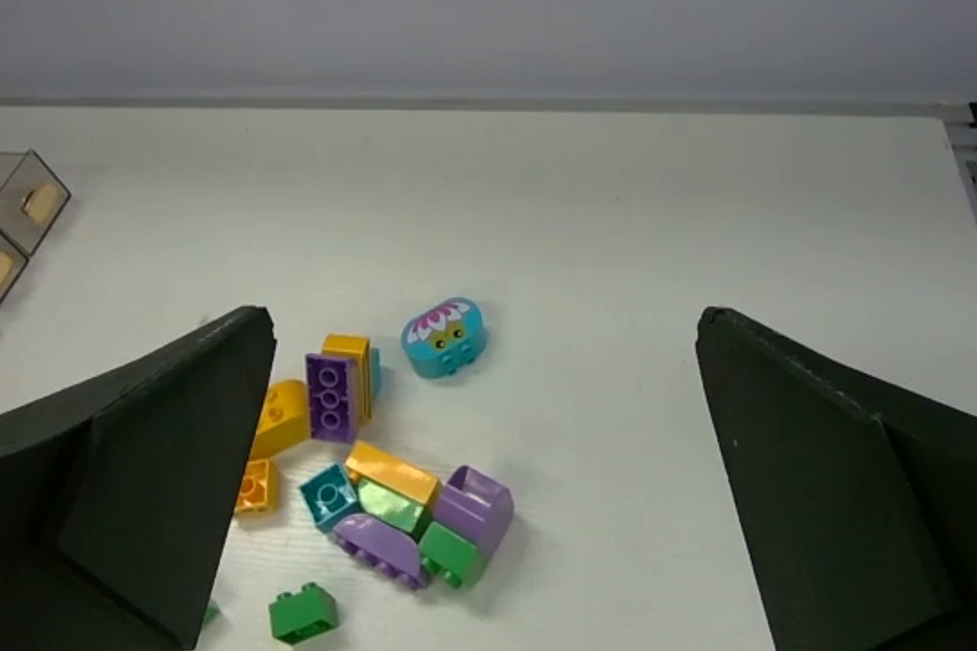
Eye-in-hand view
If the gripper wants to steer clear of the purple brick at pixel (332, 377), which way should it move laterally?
right
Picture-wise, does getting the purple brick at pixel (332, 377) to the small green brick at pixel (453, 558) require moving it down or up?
down
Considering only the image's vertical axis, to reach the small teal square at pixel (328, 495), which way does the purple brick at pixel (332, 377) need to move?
down
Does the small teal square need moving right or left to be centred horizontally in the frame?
right
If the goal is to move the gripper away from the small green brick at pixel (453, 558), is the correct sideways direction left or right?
right
